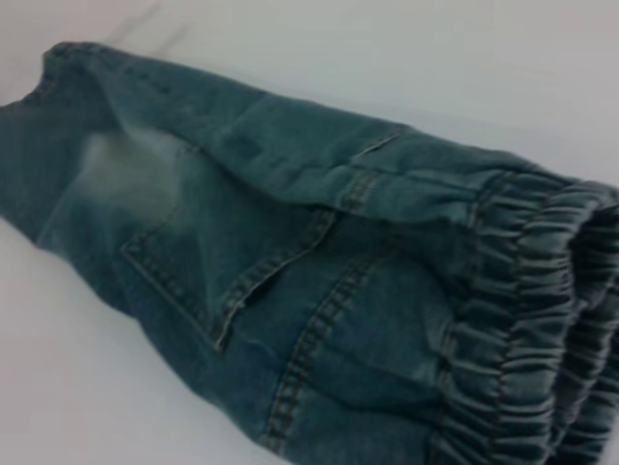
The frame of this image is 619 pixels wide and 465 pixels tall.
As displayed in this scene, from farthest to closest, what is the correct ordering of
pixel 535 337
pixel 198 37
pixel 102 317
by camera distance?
1. pixel 198 37
2. pixel 102 317
3. pixel 535 337

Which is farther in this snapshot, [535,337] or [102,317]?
[102,317]

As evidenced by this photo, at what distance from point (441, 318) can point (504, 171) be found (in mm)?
64

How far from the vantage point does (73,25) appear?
60.3 cm

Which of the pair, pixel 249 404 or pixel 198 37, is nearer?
pixel 249 404

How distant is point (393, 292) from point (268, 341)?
0.193ft

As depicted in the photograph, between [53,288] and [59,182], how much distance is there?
0.240 feet

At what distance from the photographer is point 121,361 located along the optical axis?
350 millimetres

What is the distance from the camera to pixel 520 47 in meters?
0.344

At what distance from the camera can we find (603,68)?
1.028 ft

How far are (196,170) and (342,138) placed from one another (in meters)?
0.094

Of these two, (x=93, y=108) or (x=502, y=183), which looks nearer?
(x=502, y=183)

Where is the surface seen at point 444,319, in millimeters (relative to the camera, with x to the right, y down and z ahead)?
(51, 34, 233)

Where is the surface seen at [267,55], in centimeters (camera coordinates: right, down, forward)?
(-3.7, -13.5, 44.4)

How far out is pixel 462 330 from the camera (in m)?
0.224

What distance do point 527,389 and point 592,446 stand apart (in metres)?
0.054

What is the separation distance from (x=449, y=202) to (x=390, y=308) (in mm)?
50

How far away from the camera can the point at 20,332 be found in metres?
0.399

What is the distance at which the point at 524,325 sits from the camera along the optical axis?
0.208 meters

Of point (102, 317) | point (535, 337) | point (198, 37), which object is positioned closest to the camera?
point (535, 337)

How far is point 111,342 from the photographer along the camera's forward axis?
1.182 feet

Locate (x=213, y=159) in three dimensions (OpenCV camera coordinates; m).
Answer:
(-0.062, -0.045, 0.356)

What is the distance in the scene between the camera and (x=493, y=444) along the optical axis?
206 mm
